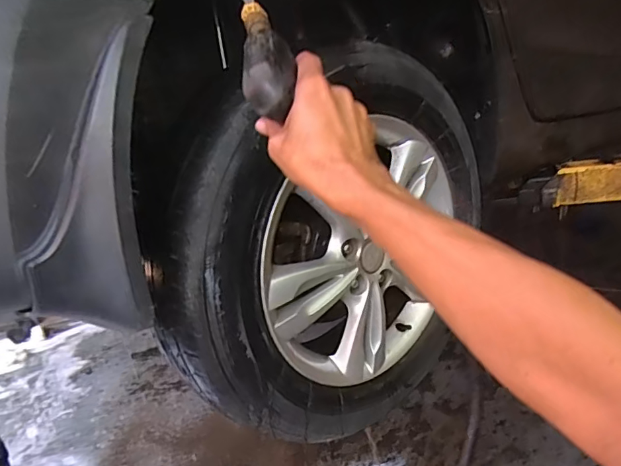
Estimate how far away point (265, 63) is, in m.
0.424
